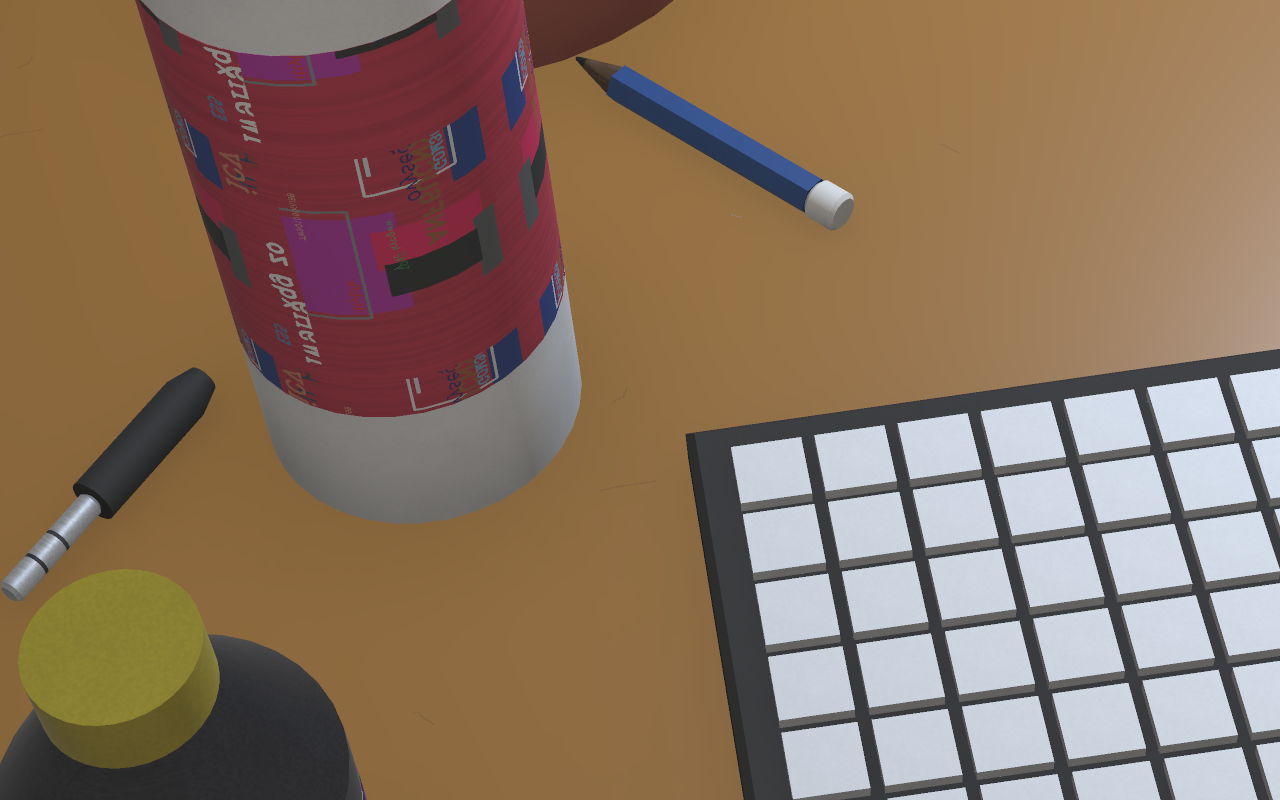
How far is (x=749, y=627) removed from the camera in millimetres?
580

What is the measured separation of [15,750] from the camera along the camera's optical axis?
46.2cm

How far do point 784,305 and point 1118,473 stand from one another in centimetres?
10.1

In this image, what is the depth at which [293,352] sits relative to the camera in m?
0.581

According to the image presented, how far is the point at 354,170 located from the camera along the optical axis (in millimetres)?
530

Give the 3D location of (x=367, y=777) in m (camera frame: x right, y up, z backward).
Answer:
(-0.059, -0.081, -0.581)

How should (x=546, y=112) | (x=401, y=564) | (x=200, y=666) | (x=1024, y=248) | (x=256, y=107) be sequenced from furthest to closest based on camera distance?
1. (x=546, y=112)
2. (x=1024, y=248)
3. (x=401, y=564)
4. (x=256, y=107)
5. (x=200, y=666)

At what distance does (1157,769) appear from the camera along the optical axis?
0.550 metres

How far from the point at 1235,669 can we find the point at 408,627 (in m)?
0.181

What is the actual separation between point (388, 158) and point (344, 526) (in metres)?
0.123

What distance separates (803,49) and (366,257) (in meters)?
0.197

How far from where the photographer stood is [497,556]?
2.015 feet

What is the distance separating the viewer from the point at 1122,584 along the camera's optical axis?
0.575 meters

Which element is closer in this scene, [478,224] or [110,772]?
[110,772]

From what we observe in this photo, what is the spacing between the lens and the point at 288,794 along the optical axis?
45.1 cm

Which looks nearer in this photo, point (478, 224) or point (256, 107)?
point (256, 107)

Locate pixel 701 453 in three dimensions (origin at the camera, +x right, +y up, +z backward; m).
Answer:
(0.014, -0.012, -0.610)
